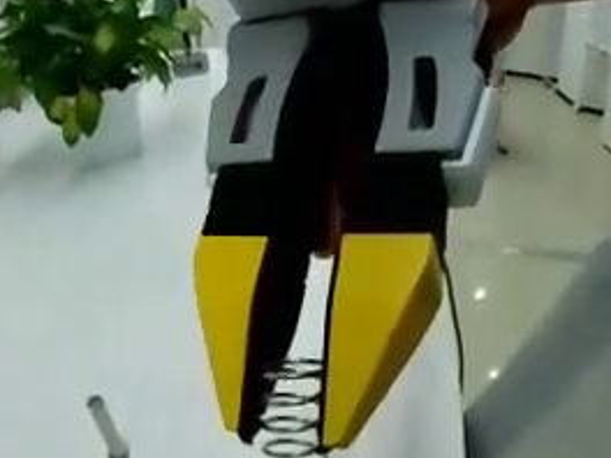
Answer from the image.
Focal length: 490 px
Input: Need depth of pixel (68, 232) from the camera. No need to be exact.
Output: 0.57 meters.
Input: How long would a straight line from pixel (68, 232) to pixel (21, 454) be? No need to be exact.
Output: 0.34 meters.
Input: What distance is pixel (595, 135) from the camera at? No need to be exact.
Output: 3.52 meters.
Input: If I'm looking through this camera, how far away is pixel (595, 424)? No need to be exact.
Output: 0.23 meters.
